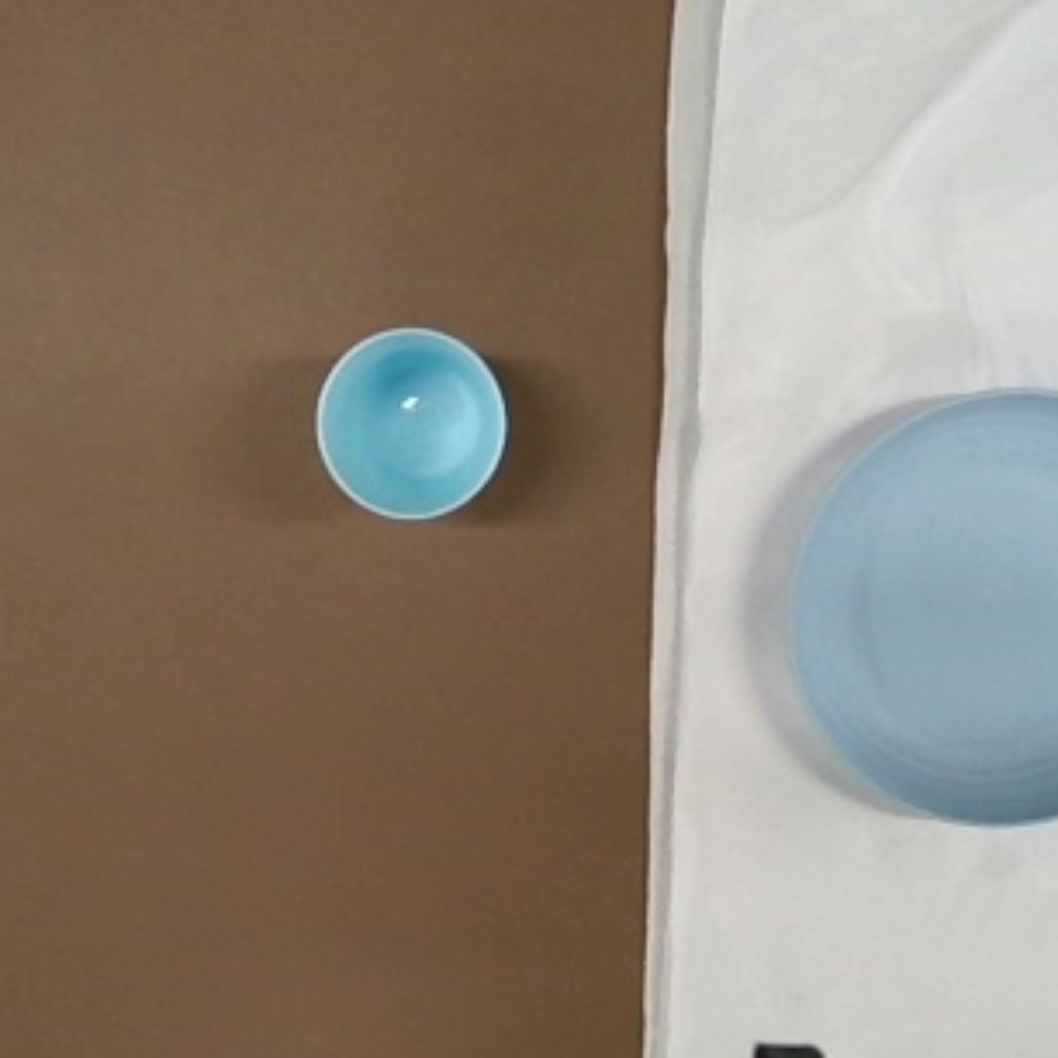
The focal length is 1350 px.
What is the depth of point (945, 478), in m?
0.604
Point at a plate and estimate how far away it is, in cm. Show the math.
Pixel: (1007, 592)
Opposite edges: (1009, 392), (1009, 821)
Size in the image = 821 - 392 = 429 px
True size ≈ 19.6 cm
Depth = focal length * true size / size in the image = 1350 * 19.6 / 429 = 61.7 cm
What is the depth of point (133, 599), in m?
0.645
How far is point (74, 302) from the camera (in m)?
0.626
